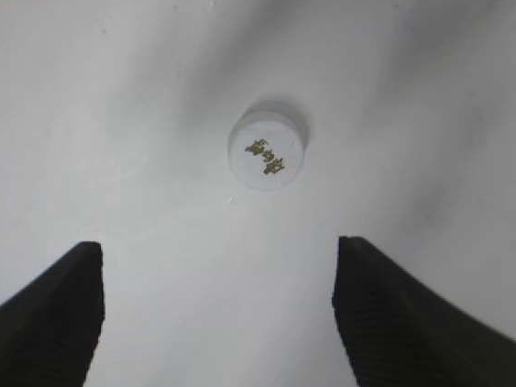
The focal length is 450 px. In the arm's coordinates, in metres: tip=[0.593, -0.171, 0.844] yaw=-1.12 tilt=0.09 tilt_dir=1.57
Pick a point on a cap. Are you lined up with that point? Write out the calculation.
Cap: at (267, 150)
Going straight down, the gripper lands at: (230, 183)
Error right in the picture ≈ 0.014 m
Error up in the picture ≈ 0.018 m
Picture right, in the arm's axes = (cos(yaw), sin(yaw)) = (cos(-1.12), sin(-1.12)) = (0.436, -0.900)
Picture up, in the arm's axes = (-sin(yaw), cos(yaw)) = (0.900, 0.436)
Move = error right × picture right + error up × picture up = 0.014 × (0.436, -0.900) + 0.018 × (0.900, 0.436) = (0.022, -0.005) m
New position = tip + move = (0.593, -0.171) + (0.022, -0.005) = (0.615, -0.176) m
Length of the move = √(0.022² + (-0.005)²) = 0.023 m
Lined up (within 0.02 m)? 0.023 ≥ 0.02, so no
